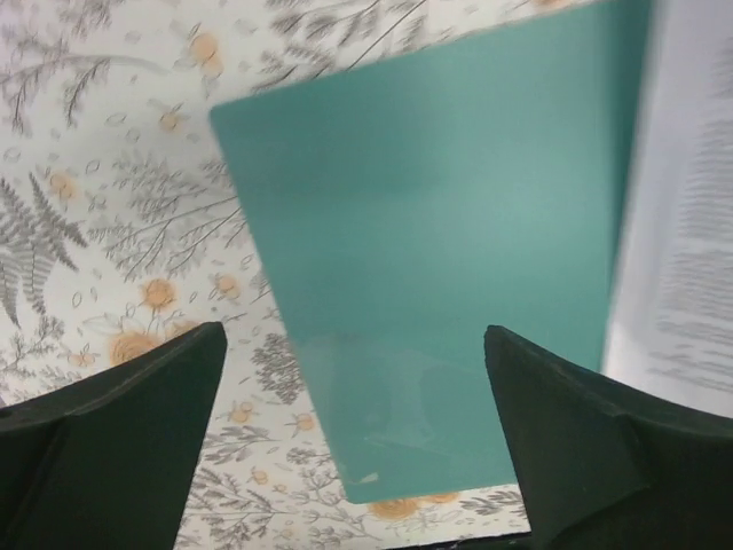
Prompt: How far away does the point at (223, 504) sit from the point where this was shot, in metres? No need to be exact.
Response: 0.36 m

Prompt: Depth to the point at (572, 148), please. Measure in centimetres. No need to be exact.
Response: 24 cm

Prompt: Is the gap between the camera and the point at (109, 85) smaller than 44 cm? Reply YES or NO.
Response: YES

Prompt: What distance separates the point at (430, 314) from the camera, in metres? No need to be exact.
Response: 0.28 m

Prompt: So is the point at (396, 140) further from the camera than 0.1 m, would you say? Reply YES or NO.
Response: YES

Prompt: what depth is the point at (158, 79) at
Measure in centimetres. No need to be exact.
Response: 23 cm

